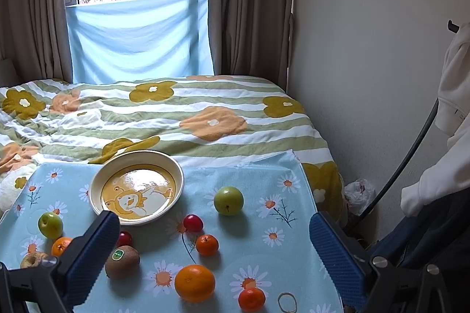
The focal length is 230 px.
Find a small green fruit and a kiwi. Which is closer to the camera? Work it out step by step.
Small green fruit: at (228, 200), depth ≈ 38.8 cm
Kiwi: at (122, 262), depth ≈ 29.2 cm
Compare the depths: 29.2 < 38.8
Answer: kiwi
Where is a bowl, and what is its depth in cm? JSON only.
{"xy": [139, 185], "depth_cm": 45.6}
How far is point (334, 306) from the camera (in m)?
0.252
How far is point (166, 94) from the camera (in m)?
1.177
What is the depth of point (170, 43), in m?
1.504
